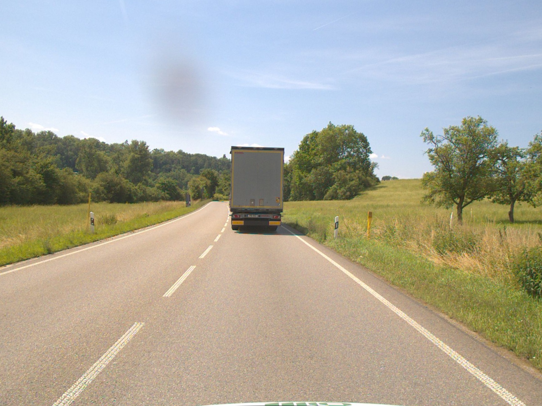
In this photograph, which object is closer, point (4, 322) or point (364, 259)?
point (4, 322)

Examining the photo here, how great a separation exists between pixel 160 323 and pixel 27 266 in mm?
6835

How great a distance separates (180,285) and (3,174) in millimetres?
60753

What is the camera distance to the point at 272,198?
84.1 feet

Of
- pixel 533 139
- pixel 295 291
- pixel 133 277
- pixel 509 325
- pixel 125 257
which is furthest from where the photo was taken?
pixel 533 139

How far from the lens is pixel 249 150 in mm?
25596

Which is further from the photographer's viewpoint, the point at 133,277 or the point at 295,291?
the point at 133,277

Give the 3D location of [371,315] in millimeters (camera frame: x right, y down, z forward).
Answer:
(1372, 1468, 7457)

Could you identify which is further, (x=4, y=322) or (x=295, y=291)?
(x=295, y=291)

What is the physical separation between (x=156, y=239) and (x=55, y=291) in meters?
12.2

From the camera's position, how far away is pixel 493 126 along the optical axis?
29.7m

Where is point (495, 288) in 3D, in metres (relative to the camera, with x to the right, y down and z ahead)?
(3.89, 1.42, 9.44)

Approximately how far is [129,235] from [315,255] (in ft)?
31.3

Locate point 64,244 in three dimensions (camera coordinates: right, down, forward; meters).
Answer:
(-6.12, 1.17, 16.30)

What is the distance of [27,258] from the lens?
526 inches

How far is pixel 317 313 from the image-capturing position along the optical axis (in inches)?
297

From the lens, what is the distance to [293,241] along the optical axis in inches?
842

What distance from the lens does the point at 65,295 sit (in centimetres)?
870

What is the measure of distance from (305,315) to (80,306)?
3.23 metres

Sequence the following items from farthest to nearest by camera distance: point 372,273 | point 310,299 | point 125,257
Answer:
point 125,257, point 372,273, point 310,299

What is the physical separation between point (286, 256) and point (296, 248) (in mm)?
2591

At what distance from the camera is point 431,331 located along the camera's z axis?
259 inches

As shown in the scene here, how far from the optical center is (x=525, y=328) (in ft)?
20.2
